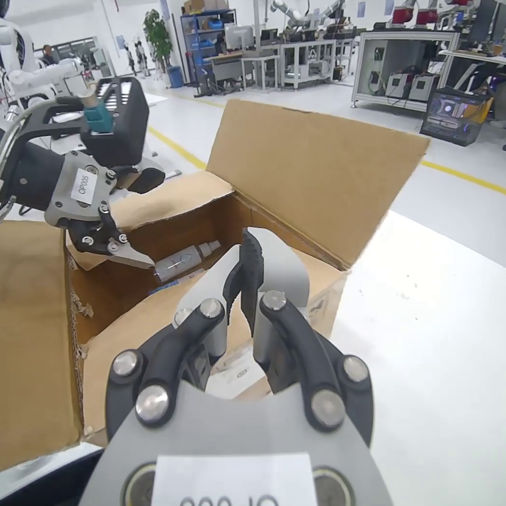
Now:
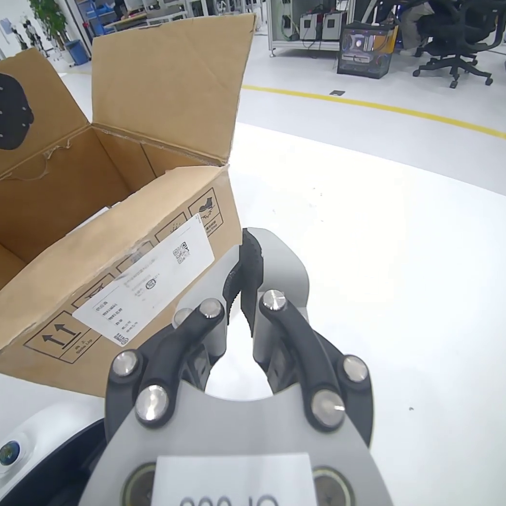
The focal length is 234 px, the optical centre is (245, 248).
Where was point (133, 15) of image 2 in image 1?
[231, 52]
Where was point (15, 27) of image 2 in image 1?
[128, 45]
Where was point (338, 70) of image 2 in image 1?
[421, 131]
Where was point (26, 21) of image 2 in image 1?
[138, 42]
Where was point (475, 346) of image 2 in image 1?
out of view
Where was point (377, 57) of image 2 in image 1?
[466, 125]
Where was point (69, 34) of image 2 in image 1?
[172, 60]
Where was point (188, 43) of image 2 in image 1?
[338, 141]
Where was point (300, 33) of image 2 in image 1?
[386, 90]
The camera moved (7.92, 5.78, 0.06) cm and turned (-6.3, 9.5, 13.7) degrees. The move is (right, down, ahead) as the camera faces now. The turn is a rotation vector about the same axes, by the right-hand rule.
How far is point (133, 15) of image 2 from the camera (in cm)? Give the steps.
In image 1: (231, 52)
Lens distortion: too large to triangulate
Estimated depth: about 362.5 cm
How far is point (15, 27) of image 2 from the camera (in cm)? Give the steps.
In image 1: (128, 45)
Lens distortion: too large to triangulate
Estimated depth: about 400.3 cm
